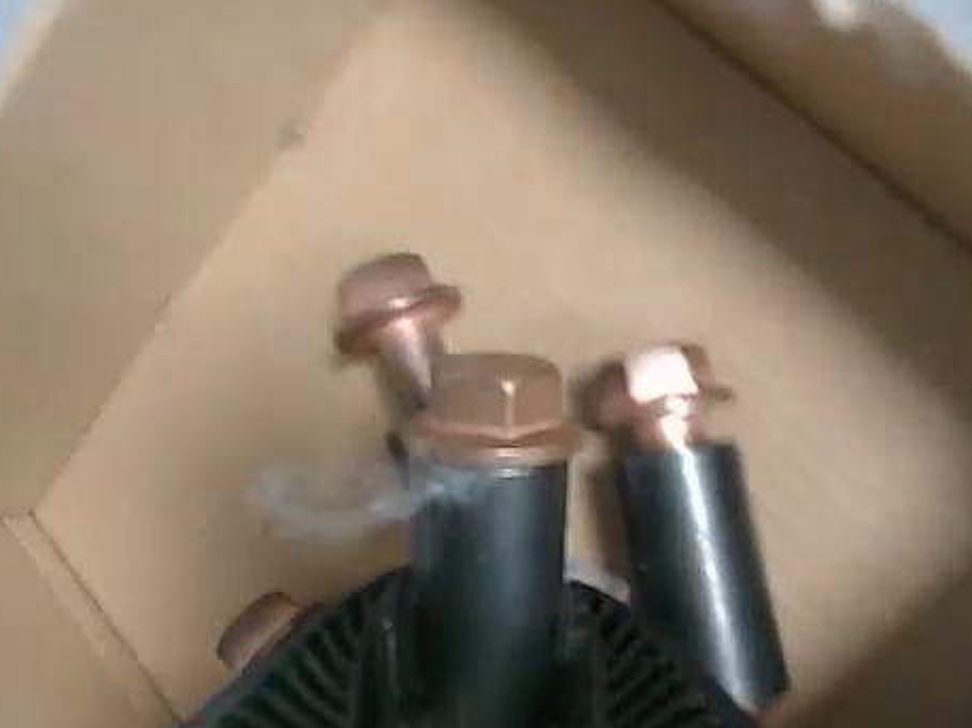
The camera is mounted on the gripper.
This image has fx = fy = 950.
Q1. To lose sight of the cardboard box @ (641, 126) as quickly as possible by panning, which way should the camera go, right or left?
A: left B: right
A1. A: left

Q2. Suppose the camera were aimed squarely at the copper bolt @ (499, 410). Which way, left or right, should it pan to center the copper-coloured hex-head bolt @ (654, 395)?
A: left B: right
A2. B: right

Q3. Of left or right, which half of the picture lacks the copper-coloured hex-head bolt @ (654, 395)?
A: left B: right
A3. A: left

